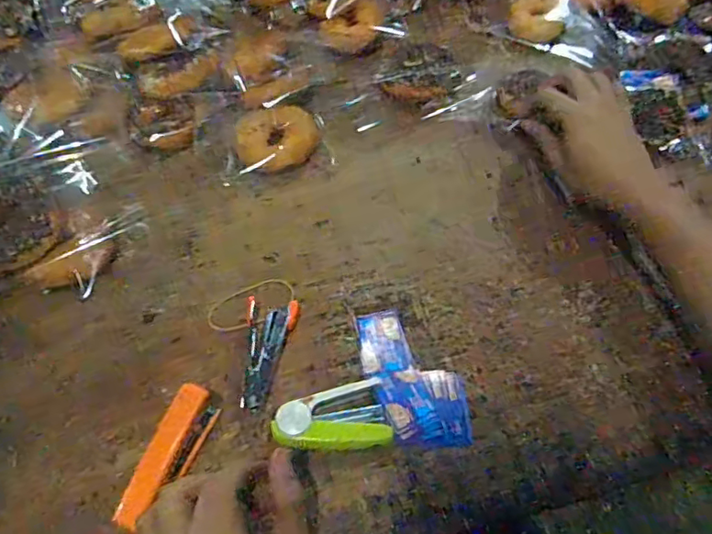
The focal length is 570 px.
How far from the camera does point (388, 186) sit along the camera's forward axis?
1.899 feet

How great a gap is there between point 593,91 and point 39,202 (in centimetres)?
51.8

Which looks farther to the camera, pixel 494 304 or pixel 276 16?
pixel 276 16

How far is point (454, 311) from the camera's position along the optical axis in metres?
0.49

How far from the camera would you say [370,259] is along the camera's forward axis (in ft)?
1.73

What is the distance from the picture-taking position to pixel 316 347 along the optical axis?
18.66 inches

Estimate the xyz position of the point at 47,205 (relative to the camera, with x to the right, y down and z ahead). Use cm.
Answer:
(-28.3, -5.6, 51.9)

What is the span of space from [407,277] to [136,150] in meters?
0.31

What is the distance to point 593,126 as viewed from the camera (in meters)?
0.52

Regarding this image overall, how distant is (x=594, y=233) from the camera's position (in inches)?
20.51

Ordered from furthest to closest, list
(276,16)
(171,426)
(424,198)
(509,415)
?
(276,16) → (424,198) → (509,415) → (171,426)

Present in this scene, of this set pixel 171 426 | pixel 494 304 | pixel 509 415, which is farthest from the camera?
pixel 494 304

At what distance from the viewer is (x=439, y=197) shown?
56.7 centimetres

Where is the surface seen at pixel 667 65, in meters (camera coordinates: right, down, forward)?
(0.366, -0.237, 0.665)

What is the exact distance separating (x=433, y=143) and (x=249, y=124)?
19.6 cm

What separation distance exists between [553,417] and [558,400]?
1.5 centimetres

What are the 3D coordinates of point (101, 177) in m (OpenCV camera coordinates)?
(-0.248, -0.087, 0.551)

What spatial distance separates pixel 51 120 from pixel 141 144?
8.8 centimetres

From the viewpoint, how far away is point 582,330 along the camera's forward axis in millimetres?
482

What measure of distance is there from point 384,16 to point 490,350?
1.479 ft

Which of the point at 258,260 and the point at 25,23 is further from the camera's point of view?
the point at 25,23

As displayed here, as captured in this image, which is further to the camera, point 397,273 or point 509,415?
point 397,273

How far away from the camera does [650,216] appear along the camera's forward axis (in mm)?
509
